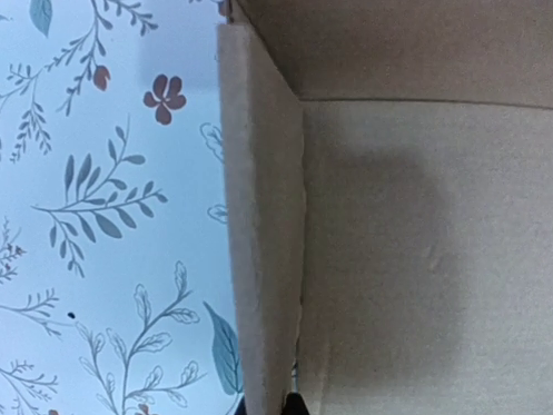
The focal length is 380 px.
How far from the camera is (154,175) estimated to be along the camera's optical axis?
12.5 centimetres

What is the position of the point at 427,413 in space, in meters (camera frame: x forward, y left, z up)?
(0.106, -0.050, -0.067)

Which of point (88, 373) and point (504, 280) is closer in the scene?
point (504, 280)

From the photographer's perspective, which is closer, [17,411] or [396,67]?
[396,67]

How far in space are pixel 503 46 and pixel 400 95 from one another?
0.035 metres

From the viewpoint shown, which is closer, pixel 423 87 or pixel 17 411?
pixel 423 87

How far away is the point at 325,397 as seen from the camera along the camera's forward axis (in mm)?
113

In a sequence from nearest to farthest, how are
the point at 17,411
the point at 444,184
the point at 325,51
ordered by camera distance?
the point at 325,51 < the point at 444,184 < the point at 17,411

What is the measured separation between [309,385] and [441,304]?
0.160 feet

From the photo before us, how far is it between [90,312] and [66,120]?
0.077 metres

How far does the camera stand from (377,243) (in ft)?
0.349

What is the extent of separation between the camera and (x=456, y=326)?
0.102 meters

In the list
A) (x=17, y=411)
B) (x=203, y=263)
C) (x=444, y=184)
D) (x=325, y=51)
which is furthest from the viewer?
(x=17, y=411)

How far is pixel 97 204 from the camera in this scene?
0.131 m

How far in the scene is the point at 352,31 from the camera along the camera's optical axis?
0.071m

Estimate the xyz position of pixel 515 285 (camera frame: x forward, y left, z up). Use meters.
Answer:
(0.097, -0.072, -0.023)

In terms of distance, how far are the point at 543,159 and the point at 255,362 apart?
9.8 cm

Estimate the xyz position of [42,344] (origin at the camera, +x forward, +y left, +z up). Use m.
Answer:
(0.145, 0.108, -0.063)

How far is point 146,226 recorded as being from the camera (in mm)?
127

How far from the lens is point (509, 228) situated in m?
0.097

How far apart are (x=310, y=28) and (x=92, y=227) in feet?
0.354

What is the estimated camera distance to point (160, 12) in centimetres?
12.1
